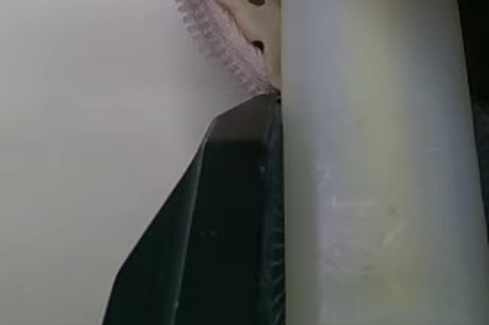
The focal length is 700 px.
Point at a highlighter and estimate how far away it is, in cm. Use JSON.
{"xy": [374, 176], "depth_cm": 7.7}
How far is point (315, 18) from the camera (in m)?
0.086
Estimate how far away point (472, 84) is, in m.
0.086
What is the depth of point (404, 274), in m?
0.073
